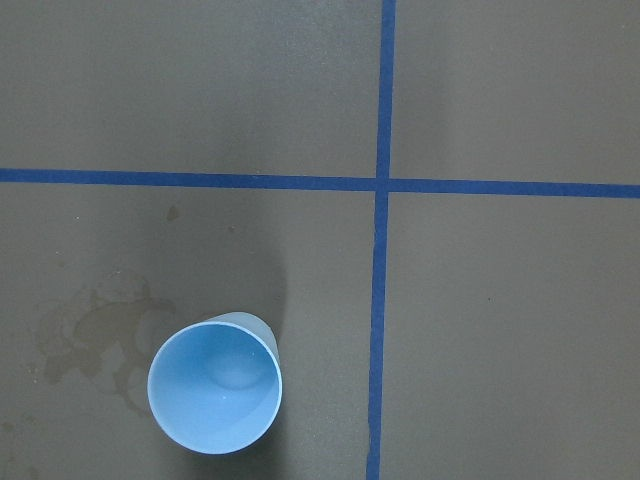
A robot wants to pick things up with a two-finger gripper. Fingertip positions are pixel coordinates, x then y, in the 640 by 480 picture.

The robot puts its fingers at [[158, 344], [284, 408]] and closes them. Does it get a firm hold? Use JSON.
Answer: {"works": true}

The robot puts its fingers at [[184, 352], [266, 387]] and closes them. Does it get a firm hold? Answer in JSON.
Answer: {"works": false, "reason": "too_narrow"}

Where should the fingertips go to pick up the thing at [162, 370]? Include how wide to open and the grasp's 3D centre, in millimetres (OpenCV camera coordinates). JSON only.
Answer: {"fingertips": [[161, 337], [284, 409]], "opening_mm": 90, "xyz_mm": [-61, 86, 292]}

